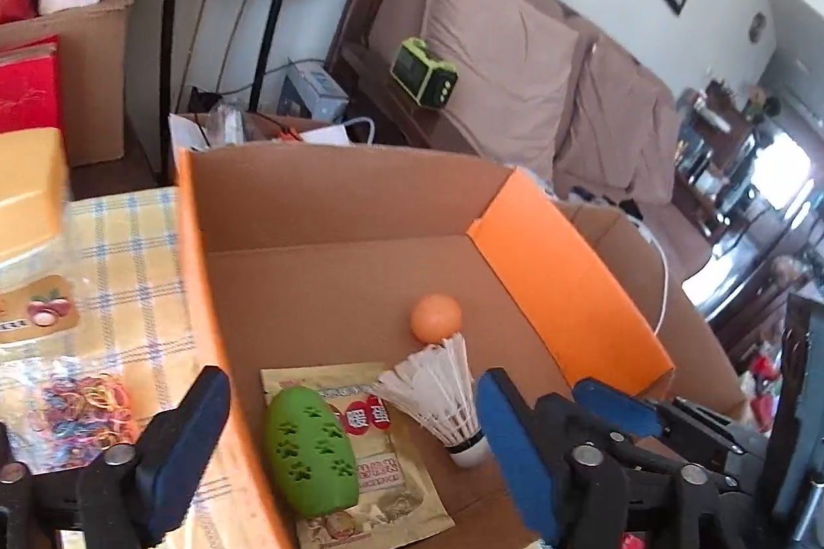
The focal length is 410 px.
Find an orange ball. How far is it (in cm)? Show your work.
Location: (437, 314)
Opposite edges: (409, 321), (462, 317)
Apparent size = √((462 - 409)² + (321 - 317)²) = 53 px
True size ≈ 3.8 cm
Distance = focal length × true size / apparent size = 410 × 3.8 / 53 = 29.4 cm
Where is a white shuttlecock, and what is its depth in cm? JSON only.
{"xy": [440, 393], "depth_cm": 22.8}
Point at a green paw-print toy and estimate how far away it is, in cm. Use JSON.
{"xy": [312, 451], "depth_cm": 18.8}
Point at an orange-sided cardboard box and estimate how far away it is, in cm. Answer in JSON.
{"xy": [565, 265], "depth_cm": 32.2}
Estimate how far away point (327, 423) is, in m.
0.20
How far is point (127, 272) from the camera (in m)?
0.26
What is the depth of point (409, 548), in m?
0.19
